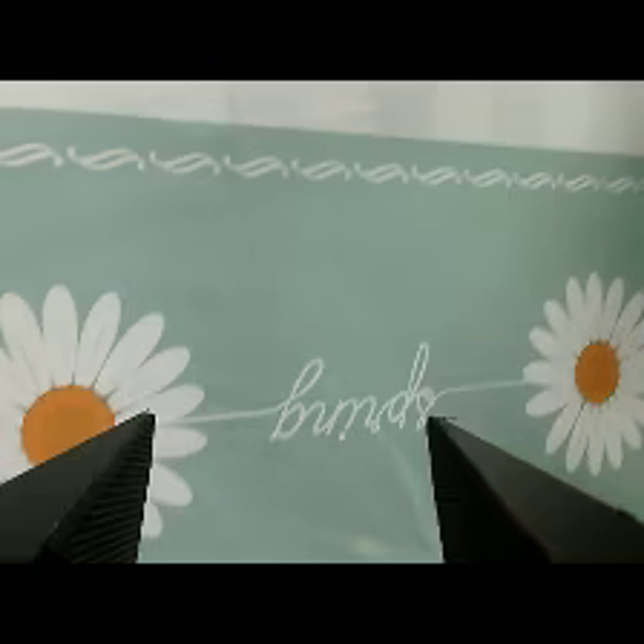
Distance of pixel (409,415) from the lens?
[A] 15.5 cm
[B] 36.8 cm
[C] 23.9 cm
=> [B] 36.8 cm
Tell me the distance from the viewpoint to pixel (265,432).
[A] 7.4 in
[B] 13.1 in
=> [B] 13.1 in
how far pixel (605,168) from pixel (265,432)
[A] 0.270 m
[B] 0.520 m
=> [A] 0.270 m
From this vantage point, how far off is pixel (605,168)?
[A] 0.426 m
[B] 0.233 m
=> [A] 0.426 m
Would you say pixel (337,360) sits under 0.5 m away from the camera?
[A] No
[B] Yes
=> [B] Yes
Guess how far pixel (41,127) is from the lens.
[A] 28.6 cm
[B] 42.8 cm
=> [A] 28.6 cm
